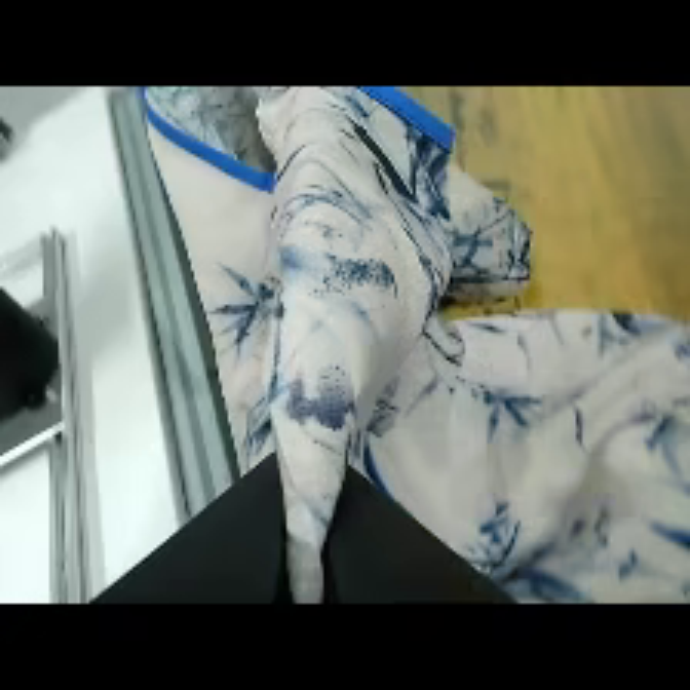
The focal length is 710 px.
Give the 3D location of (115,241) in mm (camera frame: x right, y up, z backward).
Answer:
(-199, 153, -765)

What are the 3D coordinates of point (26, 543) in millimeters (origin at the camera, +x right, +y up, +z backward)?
(-213, -125, -551)

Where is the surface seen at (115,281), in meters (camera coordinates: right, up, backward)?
(-0.188, 0.103, -0.721)

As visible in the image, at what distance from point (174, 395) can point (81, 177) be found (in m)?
0.441

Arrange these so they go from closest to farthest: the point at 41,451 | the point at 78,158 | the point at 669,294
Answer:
the point at 669,294 → the point at 41,451 → the point at 78,158

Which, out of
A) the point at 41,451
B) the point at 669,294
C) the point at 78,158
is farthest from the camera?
the point at 78,158

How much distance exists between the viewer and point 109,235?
2.557 feet

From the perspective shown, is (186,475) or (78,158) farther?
(78,158)

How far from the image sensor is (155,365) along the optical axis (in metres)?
0.620

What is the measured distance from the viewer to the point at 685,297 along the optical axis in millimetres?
432

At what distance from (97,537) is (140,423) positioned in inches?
3.96

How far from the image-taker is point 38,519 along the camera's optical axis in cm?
55.9

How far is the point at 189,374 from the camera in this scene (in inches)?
23.53

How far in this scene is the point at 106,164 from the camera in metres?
0.882

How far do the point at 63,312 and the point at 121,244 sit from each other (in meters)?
0.103

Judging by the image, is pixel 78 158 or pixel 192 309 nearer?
pixel 192 309

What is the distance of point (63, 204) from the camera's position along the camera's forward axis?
2.864 ft

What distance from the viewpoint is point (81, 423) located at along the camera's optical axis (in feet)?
1.997

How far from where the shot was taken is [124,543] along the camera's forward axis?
515 millimetres

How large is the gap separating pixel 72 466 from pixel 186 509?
0.119m

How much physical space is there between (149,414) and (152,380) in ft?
0.121

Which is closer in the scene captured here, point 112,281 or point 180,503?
point 180,503

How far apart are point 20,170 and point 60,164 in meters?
0.084
